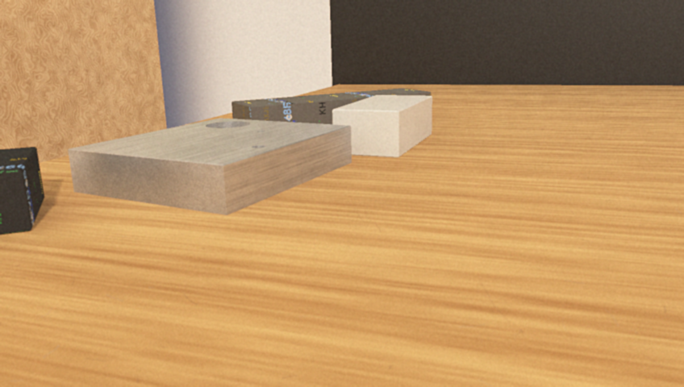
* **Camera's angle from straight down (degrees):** 75°
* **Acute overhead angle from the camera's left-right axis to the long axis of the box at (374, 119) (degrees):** 69°
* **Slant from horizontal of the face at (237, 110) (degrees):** 90°
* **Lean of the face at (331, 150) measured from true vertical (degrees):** 0°
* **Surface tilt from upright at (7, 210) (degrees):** 0°
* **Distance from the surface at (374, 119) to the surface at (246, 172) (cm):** 13.4 centimeters
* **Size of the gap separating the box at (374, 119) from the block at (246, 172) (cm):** 1.9 centimeters
